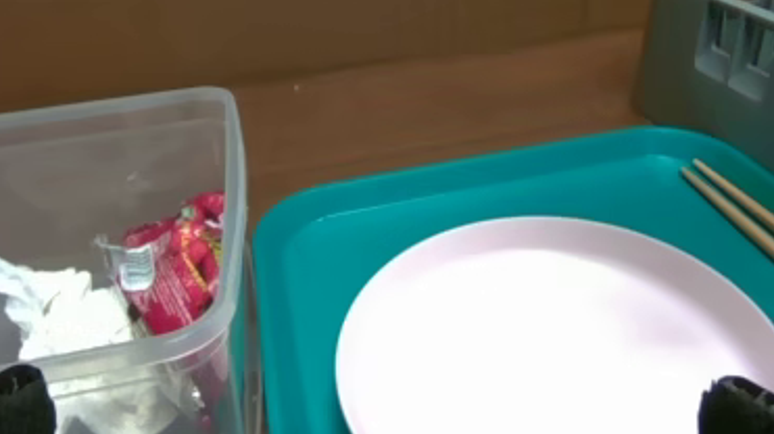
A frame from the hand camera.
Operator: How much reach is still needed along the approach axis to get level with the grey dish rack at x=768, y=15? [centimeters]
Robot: About 31.5 cm.
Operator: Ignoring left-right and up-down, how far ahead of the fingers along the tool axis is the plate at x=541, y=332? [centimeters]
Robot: About 17.5 cm.
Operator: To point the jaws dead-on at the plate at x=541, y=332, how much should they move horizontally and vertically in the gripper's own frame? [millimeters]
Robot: Right: 75 mm, down: 134 mm.
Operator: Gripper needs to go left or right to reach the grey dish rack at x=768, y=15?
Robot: Right.
